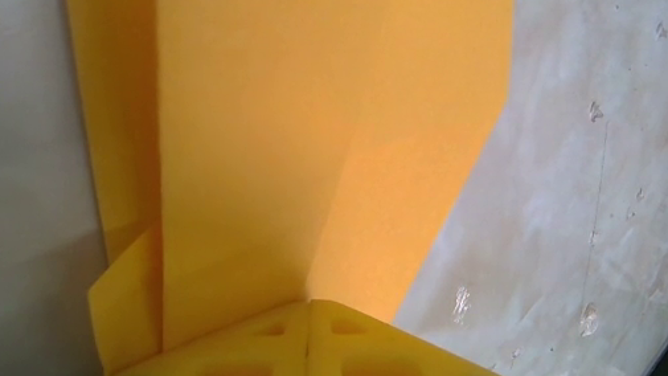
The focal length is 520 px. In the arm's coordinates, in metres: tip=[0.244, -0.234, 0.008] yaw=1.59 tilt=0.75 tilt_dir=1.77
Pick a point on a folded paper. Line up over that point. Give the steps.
Folded paper: at (311, 41)
Where the gripper would land: (306, 328)
Offset right in the image ≈ 0.000 m
Offset up in the image ≈ 0.052 m
Image right, in the arm's axes = (cos(yaw), sin(yaw)) = (cos(1.59), sin(1.59)) = (-0.019, 1.000)
Image up, in the arm's axes = (-sin(yaw), cos(yaw)) = (-1.000, -0.019)
Move = offset right · image right + offset up · image up = 0.000 · (-0.019, 1.000) + 0.052 · (-1.000, -0.019) = (-0.052, -0.001) m
Goal = tip + move = (0.244, -0.234) + (-0.052, -0.001) = (0.192, -0.235) m
Length of the move = √((-0.052)² + (-0.001)²) = 0.052 m
Lined up before moving (within 0.02 m)? 0.052 ≥ 0.02, so no
